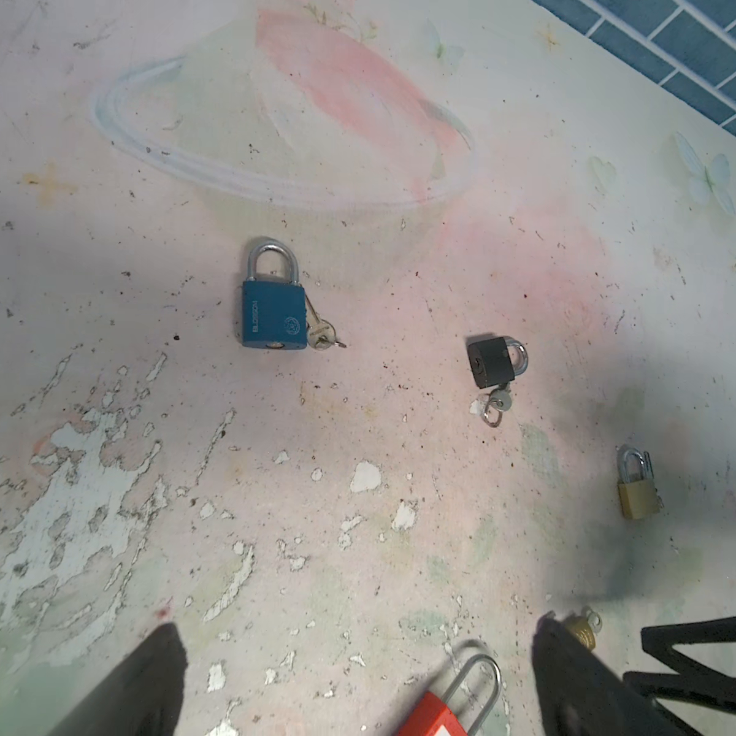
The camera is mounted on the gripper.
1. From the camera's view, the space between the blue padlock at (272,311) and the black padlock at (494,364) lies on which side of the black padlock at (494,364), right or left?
Left
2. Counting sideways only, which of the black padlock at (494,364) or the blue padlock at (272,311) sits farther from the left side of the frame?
The black padlock
